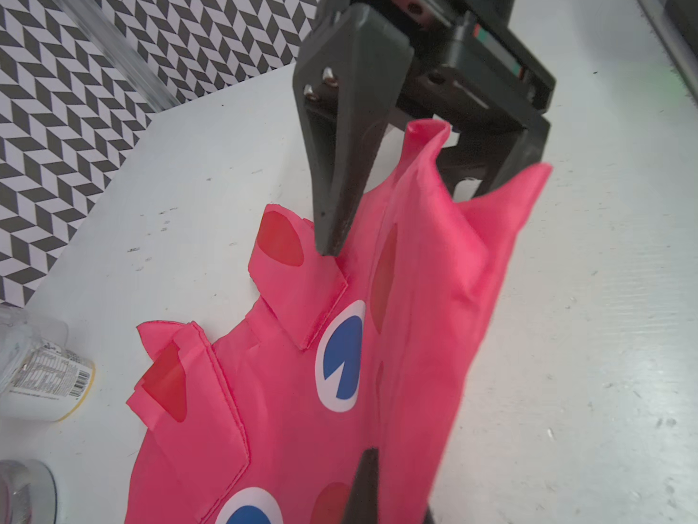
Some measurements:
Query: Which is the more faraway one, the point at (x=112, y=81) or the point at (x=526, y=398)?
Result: point at (x=112, y=81)
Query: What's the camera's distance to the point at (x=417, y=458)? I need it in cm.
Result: 6.7
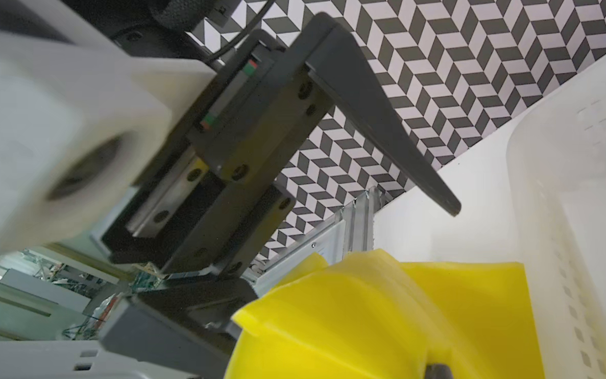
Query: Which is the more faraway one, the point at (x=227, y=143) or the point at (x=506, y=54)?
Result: point at (x=506, y=54)
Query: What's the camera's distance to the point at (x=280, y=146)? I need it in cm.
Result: 13.9
